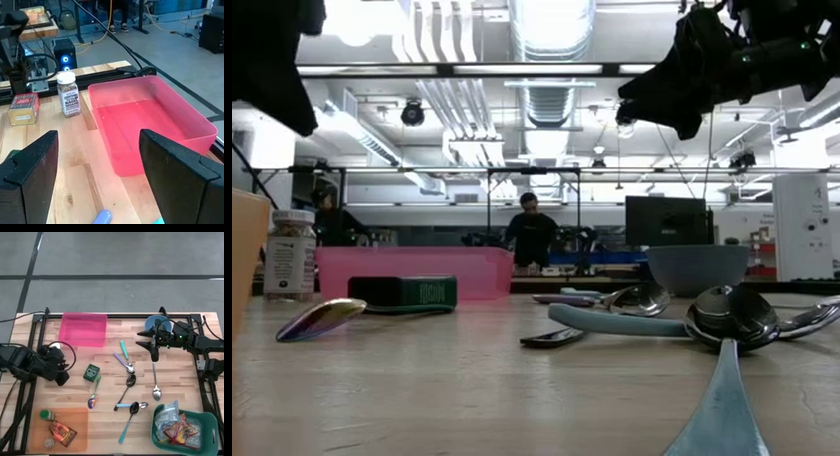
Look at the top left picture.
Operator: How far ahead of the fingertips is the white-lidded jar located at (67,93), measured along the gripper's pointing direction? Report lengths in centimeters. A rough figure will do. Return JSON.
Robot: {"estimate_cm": 40}
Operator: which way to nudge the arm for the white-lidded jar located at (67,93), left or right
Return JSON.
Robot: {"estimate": "left"}
